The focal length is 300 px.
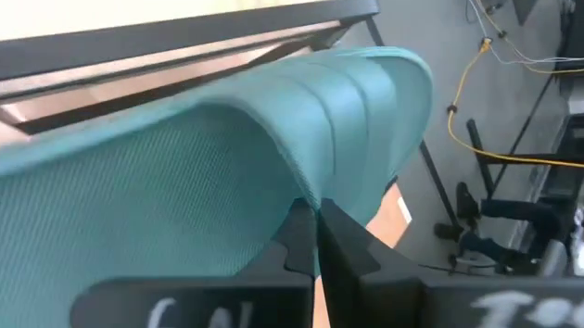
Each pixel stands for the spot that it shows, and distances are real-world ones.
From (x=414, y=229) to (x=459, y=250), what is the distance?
593 millimetres

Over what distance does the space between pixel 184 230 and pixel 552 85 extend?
199.53 inches

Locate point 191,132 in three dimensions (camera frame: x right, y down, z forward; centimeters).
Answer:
(-3.5, -1.1, 10.6)

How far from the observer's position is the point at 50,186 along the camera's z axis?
0.298 feet

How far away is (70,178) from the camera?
3.67 inches

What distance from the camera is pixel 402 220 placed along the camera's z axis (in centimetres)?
51.1

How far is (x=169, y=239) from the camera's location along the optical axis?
0.114 metres

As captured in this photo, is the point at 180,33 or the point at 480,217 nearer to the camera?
the point at 180,33

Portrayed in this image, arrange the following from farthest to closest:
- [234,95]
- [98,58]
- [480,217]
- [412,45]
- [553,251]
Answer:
[480,217] → [412,45] → [553,251] → [98,58] → [234,95]

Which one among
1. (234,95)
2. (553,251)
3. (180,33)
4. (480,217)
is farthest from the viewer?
(480,217)

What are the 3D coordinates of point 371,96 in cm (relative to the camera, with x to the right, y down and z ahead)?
(3.4, -2.9, 13.1)

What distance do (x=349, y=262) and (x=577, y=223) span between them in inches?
75.25

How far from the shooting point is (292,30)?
19.4 cm

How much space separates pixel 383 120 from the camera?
0.140m

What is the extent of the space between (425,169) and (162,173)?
2284 millimetres

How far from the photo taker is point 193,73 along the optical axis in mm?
302

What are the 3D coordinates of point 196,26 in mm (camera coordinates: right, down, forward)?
(-49, -72, 156)

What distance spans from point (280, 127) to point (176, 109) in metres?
0.038

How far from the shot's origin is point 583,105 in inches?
168.99

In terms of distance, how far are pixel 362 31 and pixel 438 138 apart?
40.92 inches

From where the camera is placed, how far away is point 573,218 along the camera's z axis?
4.662ft

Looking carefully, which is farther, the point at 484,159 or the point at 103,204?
the point at 484,159

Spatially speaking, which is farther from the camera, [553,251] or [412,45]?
[412,45]
